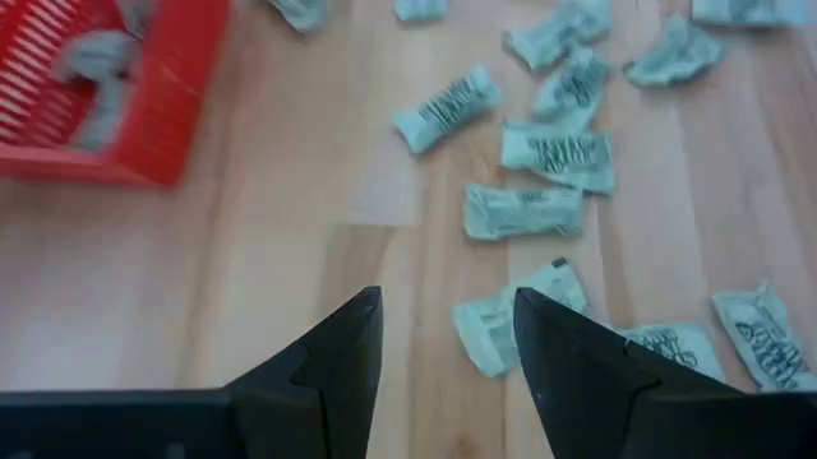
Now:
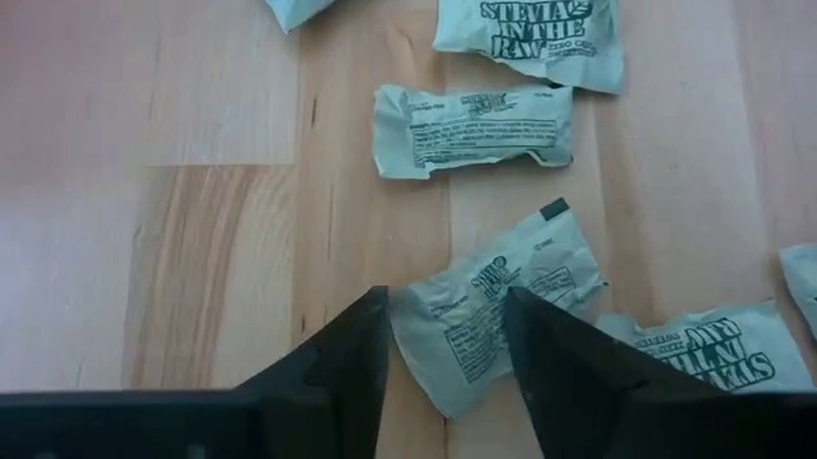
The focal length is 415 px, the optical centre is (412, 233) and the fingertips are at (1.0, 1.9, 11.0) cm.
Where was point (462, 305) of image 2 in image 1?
[509, 315]
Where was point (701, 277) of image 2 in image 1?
[659, 304]
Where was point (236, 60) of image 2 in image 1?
[384, 166]
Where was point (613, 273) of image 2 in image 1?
[606, 299]
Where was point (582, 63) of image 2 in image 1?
[589, 176]
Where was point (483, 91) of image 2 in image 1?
[528, 189]
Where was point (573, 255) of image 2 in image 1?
[571, 289]
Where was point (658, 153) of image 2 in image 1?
[635, 230]
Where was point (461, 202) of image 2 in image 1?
[514, 254]
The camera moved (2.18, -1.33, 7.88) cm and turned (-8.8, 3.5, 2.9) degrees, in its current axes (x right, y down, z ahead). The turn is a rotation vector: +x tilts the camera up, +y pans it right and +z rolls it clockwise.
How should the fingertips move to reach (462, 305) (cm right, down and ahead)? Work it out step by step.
Same point in image 1: (509, 315)
Lens distortion: small
Corrected for the turn = (509, 315) rotated by (8.8, -3.5, -2.9) degrees = (483, 245)
Shift in y = 245 - 305 = -60 px
Pixels from centre = 245 - 233 = 12 px
Depth = (focal length × move down - pixels from centre × move ahead) / shift = (415 × (-1.33) - 12 × 7.88) / (-60) = (-551.95 - 94.56) / (-60) = -646.51 / (-60) = 10.8 cm
Right of the camera = (x - centre x) × depth / focal length = (462 - 412) × 10.8 / 415 = 1.3 cm
Down from the camera = (y - centre y) × depth / focal length = (305 - 233) × 10.8 / 415 = 1.9 cm
From the fingertips = (right, down, depth) - fingertips = (1.3, 1.9, 10.8) - (1.0, 1.9, 11.0) = (0.3, 0.0, -0.2) cm
Would closing now pinch that exact spot? yes
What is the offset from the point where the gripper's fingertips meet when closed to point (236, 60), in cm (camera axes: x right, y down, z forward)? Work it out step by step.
Same point in image 1: (384, 166)
Lens distortion: small
Corrected for the turn = (384, 166) rotated by (8.8, -3.5, -2.9) degrees = (352, 100)
Shift in x = 352 - 236 = 116 px
Pixels from centre = 352 - 412 = -60 px
Depth = (focal length × move right - pixels from centre × move ahead) / shift = (415 × 2.18 - (-60) × 7.88) / 116 = (904.7 - (-472.8)) / 116 = 1377.5 / 116 = 11.9 cm
Right of the camera = (x - centre x) × depth / focal length = (236 - 412) × 11.9 / 415 = -5.0 cm
Down from the camera = (y - centre y) × depth / focal length = (60 - 233) × 11.9 / 415 = -5.0 cm
From the fingertips = (right, down, depth) - fingertips = (-5.0, -5.0, 11.9) - (1.0, 1.9, 11.0) = (-6.0, -6.9, 0.9) cm
Would closing now pinch that exact spot? no
